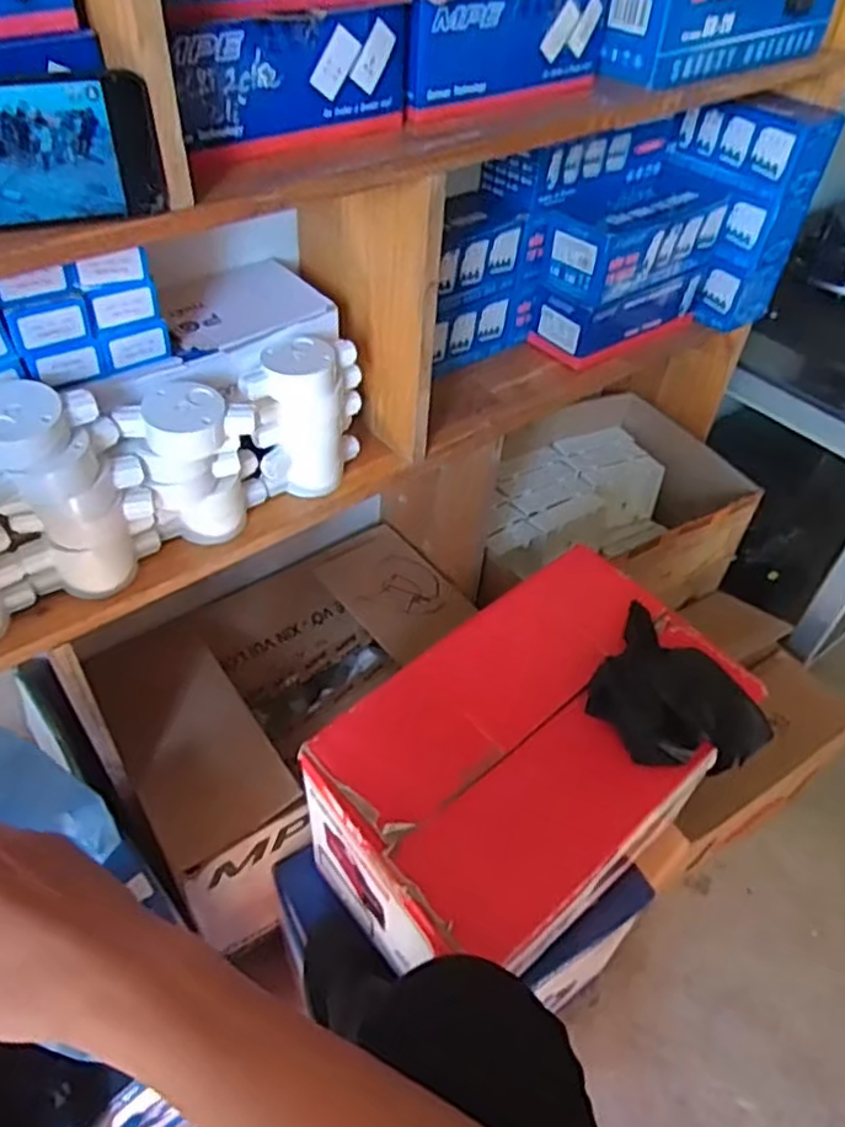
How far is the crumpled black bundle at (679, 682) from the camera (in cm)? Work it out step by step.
Endpoints: (605, 659), (743, 764)
Physical span ≈ 15.3 cm
Apparent span = √((743 - 605)² + (764 - 659)²) = 173 px
Focal length ≈ 760 px
Depth = focal length · physical span / apparent span = 760 · 15.3 / 173 = 67.2 cm
